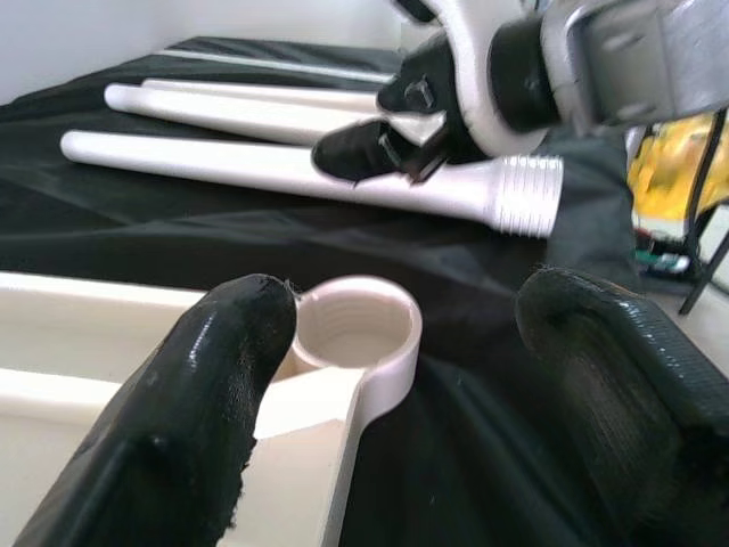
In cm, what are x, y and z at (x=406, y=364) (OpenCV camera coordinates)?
(1.5, 3.6, 17.9)

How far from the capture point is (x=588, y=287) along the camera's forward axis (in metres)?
0.078

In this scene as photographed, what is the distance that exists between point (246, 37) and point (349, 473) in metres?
0.839

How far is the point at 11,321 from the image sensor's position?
0.213 meters

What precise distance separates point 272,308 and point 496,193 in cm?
21.0

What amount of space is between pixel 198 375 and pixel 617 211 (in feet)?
1.074

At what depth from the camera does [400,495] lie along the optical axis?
168 millimetres

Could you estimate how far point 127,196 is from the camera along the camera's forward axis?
0.329 meters

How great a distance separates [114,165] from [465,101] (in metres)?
0.292

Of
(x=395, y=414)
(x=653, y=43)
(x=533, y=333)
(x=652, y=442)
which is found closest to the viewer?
(x=652, y=442)

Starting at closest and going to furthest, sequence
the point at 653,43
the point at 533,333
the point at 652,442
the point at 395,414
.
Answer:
the point at 652,442
the point at 533,333
the point at 653,43
the point at 395,414

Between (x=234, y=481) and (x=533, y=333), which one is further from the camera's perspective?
(x=533, y=333)

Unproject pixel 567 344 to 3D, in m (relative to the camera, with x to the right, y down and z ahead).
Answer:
(0.035, 0.013, 0.080)

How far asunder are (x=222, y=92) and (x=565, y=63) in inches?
13.84

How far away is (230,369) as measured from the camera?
67 millimetres

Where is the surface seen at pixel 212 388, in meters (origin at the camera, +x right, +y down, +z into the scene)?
(-0.021, 0.016, 0.062)

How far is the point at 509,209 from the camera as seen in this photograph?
0.269 metres

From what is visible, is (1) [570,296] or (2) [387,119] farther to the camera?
(2) [387,119]

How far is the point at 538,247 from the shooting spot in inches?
10.98

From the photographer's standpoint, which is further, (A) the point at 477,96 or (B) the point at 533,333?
(A) the point at 477,96

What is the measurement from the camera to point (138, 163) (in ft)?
1.111

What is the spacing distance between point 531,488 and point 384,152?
0.149 metres

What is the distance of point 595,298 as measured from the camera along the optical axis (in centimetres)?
7.5
